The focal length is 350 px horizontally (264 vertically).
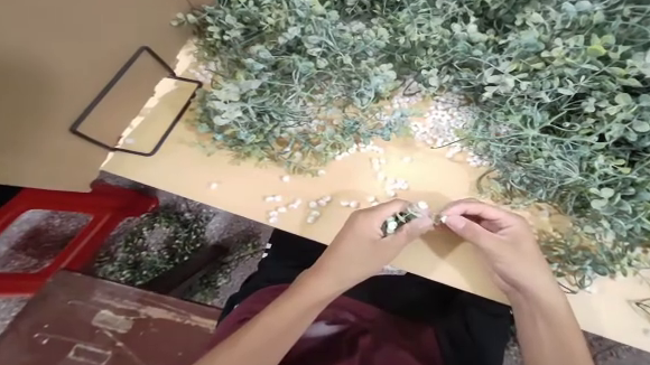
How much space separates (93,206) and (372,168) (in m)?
0.853

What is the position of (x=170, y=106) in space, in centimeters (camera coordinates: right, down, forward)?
(-20.2, -13.5, 48.2)

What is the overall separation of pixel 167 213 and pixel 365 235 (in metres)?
1.041

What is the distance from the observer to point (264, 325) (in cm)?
37.4

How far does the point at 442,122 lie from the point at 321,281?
0.285 m

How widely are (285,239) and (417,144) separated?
29.9 centimetres

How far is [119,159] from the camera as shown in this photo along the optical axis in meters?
0.479

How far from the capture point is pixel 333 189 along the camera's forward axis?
442 millimetres

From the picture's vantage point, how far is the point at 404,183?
1.434ft

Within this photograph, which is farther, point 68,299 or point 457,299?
point 68,299

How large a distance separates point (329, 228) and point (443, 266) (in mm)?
138

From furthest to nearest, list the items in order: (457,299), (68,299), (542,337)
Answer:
(68,299)
(457,299)
(542,337)

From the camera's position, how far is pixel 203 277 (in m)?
1.168

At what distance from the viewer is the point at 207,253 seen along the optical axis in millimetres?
1181

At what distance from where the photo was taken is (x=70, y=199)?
0.927 meters

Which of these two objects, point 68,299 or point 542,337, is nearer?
point 542,337

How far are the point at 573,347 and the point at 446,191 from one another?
0.213m

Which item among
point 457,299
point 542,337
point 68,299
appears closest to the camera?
point 542,337

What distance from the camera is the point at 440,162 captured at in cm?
44.3

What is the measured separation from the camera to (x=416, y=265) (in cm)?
41.7

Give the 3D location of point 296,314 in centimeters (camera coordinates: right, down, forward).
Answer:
(-2.1, 15.4, 37.5)

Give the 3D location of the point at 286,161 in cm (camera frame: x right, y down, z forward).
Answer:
(-4.5, -3.6, 44.8)
